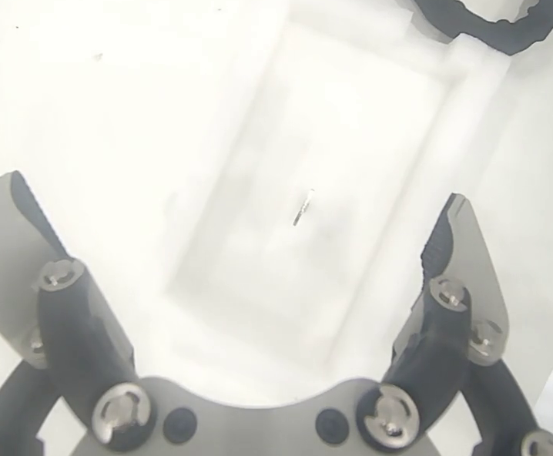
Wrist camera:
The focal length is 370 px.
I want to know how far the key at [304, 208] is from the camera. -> Along the camera's viewing axis, the key at [304, 208] is 27.1 centimetres out.
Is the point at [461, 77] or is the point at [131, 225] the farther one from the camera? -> Looking at the point at [461, 77] and the point at [131, 225], the one further back is the point at [131, 225].
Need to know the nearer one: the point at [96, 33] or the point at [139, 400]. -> Looking at the point at [96, 33] and the point at [139, 400], what sits nearer the lens is the point at [139, 400].
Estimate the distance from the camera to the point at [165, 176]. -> From where the picture was taken, the point at [165, 176] is about 28.5 centimetres away.
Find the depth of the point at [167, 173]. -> From the viewpoint of this photo, the point at [167, 173] is 28.4 centimetres away.
